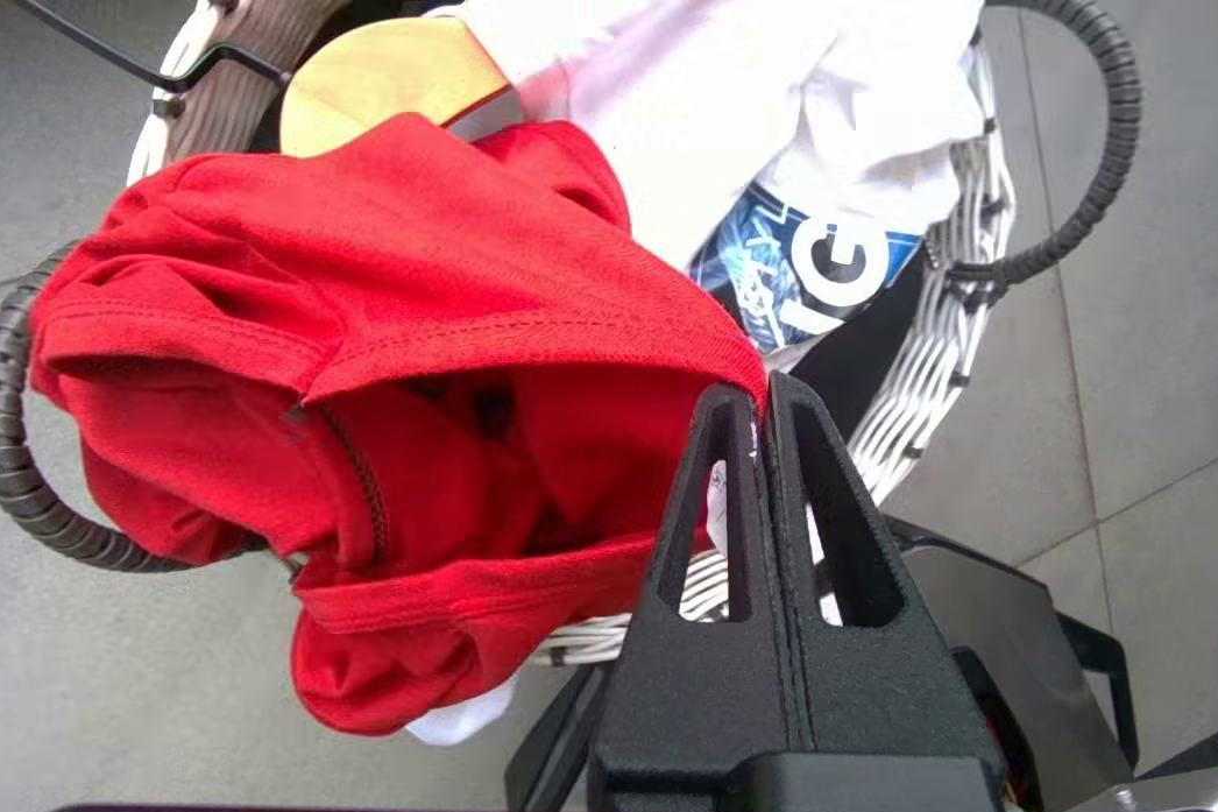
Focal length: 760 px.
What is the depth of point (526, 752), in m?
0.58
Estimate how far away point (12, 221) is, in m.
0.52
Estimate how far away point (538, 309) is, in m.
0.17
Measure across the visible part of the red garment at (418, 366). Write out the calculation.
True span ≈ 20.5 cm
Edge pixels: (179, 557), (623, 205)
Apparent span = √((623 - 179)² + (557 - 205)²) = 567 px
